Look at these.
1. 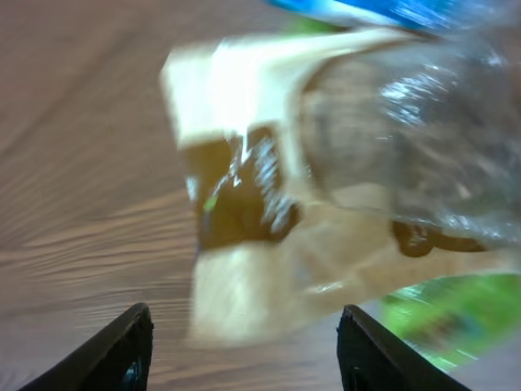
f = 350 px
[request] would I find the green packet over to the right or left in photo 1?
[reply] right
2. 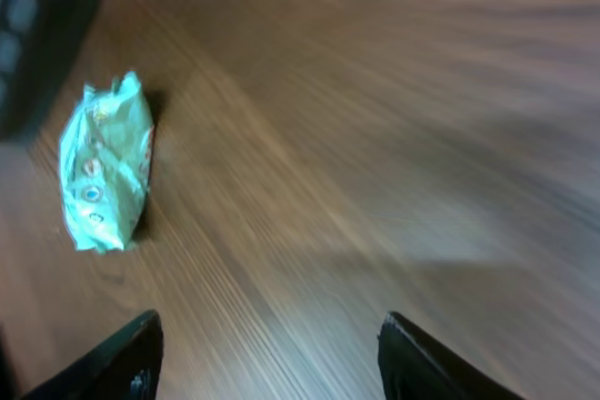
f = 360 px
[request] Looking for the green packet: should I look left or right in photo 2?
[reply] left
